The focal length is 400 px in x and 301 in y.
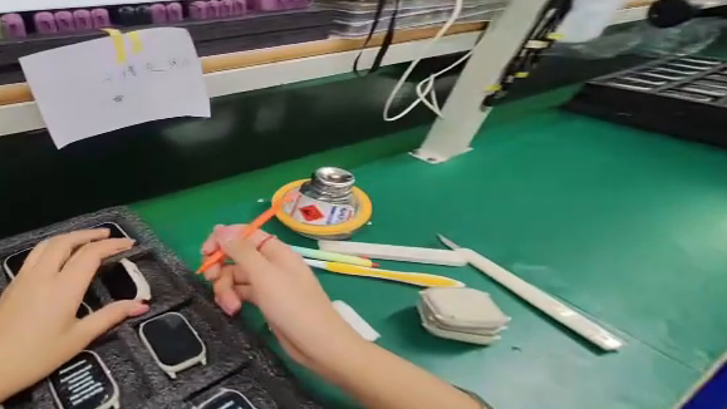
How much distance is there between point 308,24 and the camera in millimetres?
371

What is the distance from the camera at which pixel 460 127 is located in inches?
27.08

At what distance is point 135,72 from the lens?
10.11 inches

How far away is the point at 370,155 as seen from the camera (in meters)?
0.688

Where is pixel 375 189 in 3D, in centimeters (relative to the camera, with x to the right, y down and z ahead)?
(1.6, -2.6, 61.4)

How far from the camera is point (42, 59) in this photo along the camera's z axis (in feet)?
0.634

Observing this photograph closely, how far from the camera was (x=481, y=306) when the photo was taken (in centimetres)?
41.9

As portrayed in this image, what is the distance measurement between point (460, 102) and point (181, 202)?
0.423 metres

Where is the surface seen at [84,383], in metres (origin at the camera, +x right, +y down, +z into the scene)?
(-0.169, 0.162, 0.250)

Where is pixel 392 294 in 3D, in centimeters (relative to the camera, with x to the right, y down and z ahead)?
(1.8, 10.3, 44.7)

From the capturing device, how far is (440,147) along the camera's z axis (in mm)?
714

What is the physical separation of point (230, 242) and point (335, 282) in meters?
0.153

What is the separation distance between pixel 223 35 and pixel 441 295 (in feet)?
1.072

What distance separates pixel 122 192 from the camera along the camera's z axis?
31.48 inches

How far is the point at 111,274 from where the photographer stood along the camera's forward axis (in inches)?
12.26
